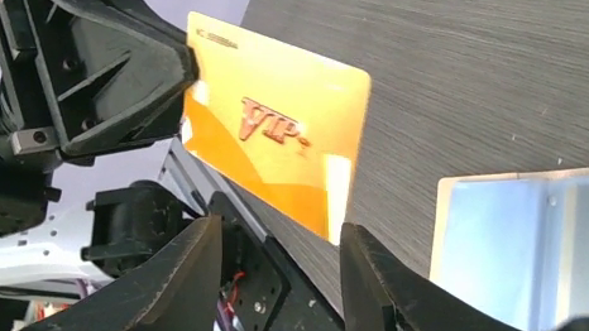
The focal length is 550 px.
Measured at the fingertips, my distance to the orange-yellow credit card is 4.5 centimeters.
